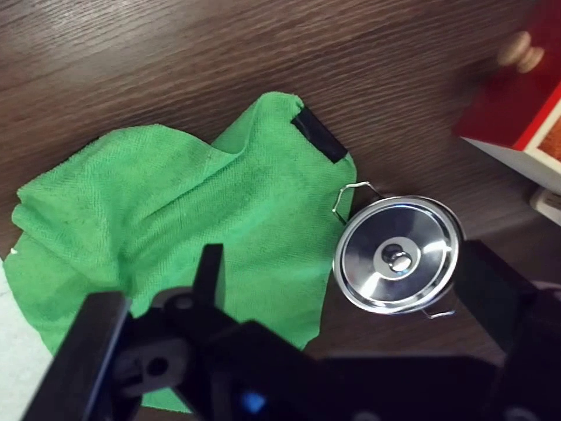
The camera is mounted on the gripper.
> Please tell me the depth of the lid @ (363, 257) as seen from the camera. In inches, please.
Around 13.5 in.
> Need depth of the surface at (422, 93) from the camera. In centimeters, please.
32.8 cm from the camera.
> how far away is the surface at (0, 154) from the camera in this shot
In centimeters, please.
Roughly 31.4 cm.
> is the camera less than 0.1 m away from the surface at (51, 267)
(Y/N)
N
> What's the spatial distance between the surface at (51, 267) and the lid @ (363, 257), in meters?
About 0.250 m apart.
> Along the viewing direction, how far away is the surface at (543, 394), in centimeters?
Maybe 7.4 cm.
